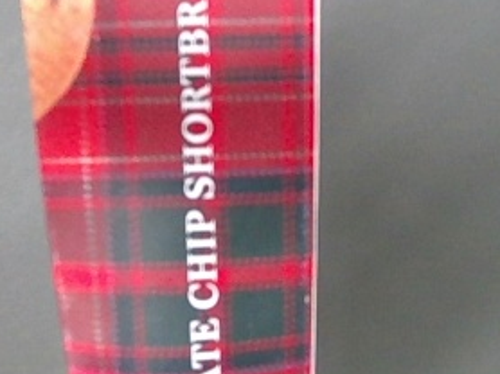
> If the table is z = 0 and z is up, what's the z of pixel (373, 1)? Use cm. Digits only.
0.0
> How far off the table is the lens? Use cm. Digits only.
33.1
